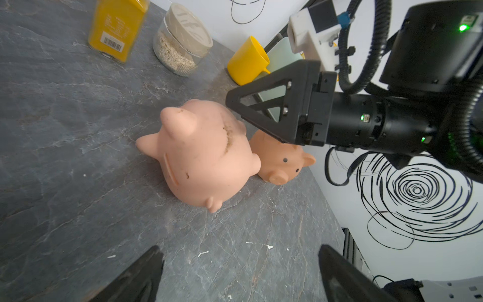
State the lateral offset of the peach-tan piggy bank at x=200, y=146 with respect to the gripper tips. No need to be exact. left by 4 cm
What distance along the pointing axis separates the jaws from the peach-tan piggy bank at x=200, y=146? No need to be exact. approx. 7 cm
